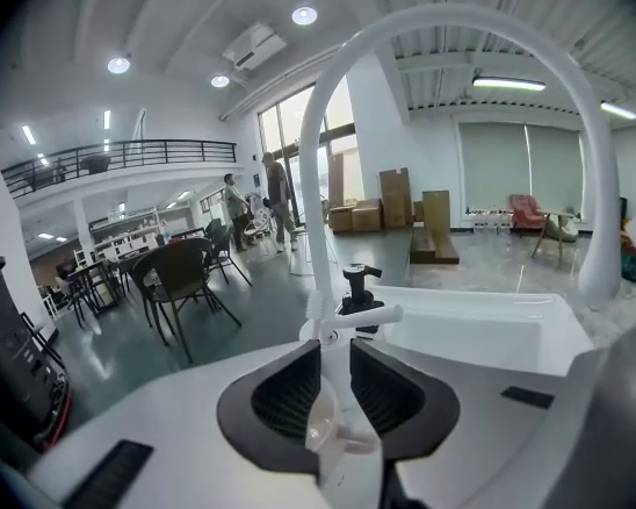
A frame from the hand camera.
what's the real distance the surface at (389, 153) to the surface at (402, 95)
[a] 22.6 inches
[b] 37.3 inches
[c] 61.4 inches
c
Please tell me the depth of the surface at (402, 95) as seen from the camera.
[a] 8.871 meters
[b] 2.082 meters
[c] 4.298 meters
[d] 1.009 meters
b
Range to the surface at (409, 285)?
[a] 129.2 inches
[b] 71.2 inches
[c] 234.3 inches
b
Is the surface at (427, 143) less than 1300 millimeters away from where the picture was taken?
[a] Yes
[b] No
b
